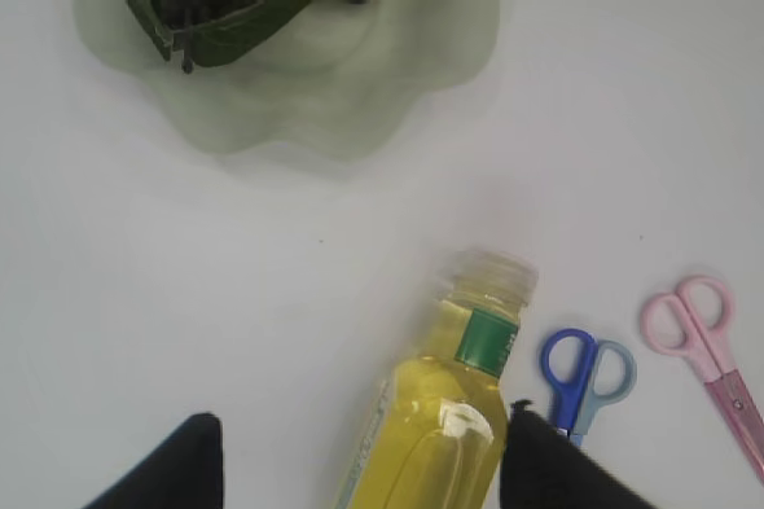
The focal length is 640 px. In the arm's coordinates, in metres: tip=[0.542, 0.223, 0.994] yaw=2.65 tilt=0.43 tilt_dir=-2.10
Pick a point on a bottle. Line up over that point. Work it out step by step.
Bottle: pixel (411, 499)
Going straight down, the gripper lands at: (347, 371)
Error right in the image ≈ 0.029 m
Error up in the image ≈ -0.054 m
Image right, in the arm's axes = (cos(yaw), sin(yaw)) = (cos(2.65), sin(2.65)) = (-0.882, 0.472)
Image up, in the arm's axes = (-sin(yaw), cos(yaw)) = (-0.472, -0.882)
Move = error right × image right + error up × image up = 0.029 × (-0.882, 0.472) + (-0.054) × (-0.472, -0.882) = (0.000, 0.061) m
Goal = tip + move = (0.542, 0.223) + (0.000, 0.061) = (0.542, 0.284) m
Distance to move = √(0.000² + 0.061²) = 0.061 m
Lined up before moving (within 0.02 m)? 0.061 ≥ 0.02, so no
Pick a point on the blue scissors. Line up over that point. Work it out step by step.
Blue scissors: pixel (578, 402)
Going straight down, the gripper lands at: (347, 371)
Error right in the image ≈ 0.125 m
Error up in the image ≈ -0.015 m
Image right, in the arm's axes = (cos(yaw), sin(yaw)) = (cos(2.65), sin(2.65)) = (-0.882, 0.472)
Image up, in the arm's axes = (-sin(yaw), cos(yaw)) = (-0.472, -0.882)
Move = error right × image right + error up × image up = 0.125 × (-0.882, 0.472) + (-0.015) × (-0.472, -0.882) = (-0.103, 0.072) m
Goal = tip + move = (0.542, 0.223) + (-0.103, 0.072) = (0.439, 0.295) m
Distance to move = √((-0.103)² + 0.072²) = 0.126 m
Lined up before moving (within 0.02 m)? 0.126 ≥ 0.02, so no
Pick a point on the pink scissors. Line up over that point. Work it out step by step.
Pink scissors: pixel (705, 346)
Going straight down, the gripper lands at: (347, 371)
Error right in the image ≈ 0.194 m
Error up in the image ≈ 0.017 m
Image right, in the arm's axes = (cos(yaw), sin(yaw)) = (cos(2.65), sin(2.65)) = (-0.882, 0.472)
Image up, in the arm's axes = (-sin(yaw), cos(yaw)) = (-0.472, -0.882)
Move = error right × image right + error up × image up = 0.194 × (-0.882, 0.472) + 0.017 × (-0.472, -0.882) = (-0.179, 0.077) m
Goal = tip + move = (0.542, 0.223) + (-0.179, 0.077) = (0.363, 0.300) m
Distance to move = √((-0.179)² + 0.077²) = 0.195 m
Lined up before moving (within 0.02 m)? 0.195 ≥ 0.02, so no
